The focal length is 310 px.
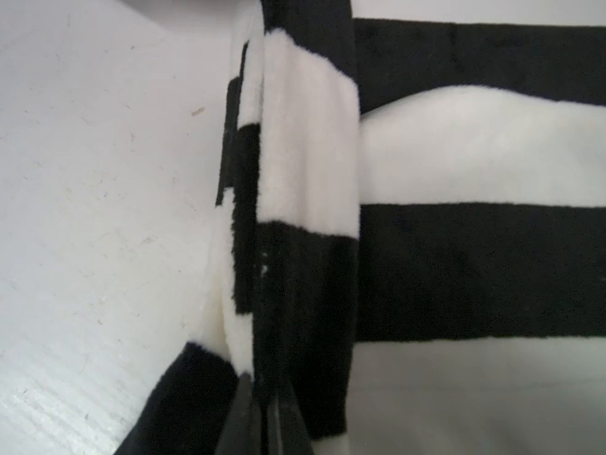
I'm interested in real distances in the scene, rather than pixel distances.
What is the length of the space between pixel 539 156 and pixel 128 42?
0.742 ft

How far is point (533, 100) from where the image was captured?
7.19 inches

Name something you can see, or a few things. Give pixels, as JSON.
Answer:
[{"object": "pillowcase", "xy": [305, 155]}]

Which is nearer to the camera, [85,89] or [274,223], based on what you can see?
[274,223]

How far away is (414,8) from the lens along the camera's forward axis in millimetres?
204

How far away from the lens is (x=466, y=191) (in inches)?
6.64

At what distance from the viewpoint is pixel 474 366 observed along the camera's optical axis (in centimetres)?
15.2

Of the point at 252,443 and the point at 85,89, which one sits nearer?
the point at 252,443

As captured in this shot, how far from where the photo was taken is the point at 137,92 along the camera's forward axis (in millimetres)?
149

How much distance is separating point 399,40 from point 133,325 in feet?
0.652

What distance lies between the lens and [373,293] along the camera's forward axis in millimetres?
147

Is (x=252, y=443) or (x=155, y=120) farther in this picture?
(x=155, y=120)

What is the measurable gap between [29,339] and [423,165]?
198 mm

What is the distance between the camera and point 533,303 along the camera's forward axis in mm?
164

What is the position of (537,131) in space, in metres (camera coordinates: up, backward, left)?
(0.047, -0.179, -0.121)

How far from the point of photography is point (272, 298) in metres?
0.099

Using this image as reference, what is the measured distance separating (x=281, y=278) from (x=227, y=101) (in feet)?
0.332

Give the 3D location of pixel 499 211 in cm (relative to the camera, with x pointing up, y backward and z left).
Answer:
(0.8, -17.0, -9.7)
